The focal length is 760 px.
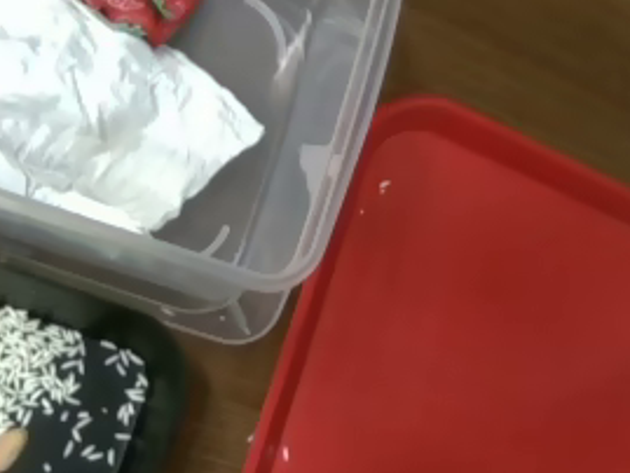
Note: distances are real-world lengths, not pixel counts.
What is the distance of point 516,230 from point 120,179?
20.4 cm

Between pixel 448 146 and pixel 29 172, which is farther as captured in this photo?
pixel 448 146

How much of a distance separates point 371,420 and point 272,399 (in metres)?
0.049

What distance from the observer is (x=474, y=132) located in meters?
0.399

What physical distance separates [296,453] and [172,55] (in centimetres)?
18.8

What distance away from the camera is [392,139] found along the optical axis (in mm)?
391

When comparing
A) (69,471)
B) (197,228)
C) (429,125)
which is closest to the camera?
(69,471)

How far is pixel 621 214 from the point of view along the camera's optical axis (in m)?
0.423

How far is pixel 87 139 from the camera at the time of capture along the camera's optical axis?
32.4 cm

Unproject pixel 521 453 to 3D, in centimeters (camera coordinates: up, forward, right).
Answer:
(-10.8, 37.0, 10.3)

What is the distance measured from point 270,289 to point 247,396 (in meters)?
0.105

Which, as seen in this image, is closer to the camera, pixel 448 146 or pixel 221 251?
pixel 221 251

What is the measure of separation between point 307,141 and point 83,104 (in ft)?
0.310

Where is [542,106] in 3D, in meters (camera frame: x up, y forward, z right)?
(0.075, 0.431, 0.131)

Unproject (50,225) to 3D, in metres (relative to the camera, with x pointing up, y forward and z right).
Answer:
(0.003, 0.247, -0.083)

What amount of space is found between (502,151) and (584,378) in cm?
12.9

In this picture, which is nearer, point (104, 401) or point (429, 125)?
point (104, 401)

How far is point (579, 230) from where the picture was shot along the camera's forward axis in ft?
1.358

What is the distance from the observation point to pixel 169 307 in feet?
1.099

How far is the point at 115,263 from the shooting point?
11.05 inches

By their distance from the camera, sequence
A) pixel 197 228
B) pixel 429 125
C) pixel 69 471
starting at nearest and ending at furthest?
pixel 69 471 → pixel 197 228 → pixel 429 125

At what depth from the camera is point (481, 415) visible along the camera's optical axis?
36.9 centimetres

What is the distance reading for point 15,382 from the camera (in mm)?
311
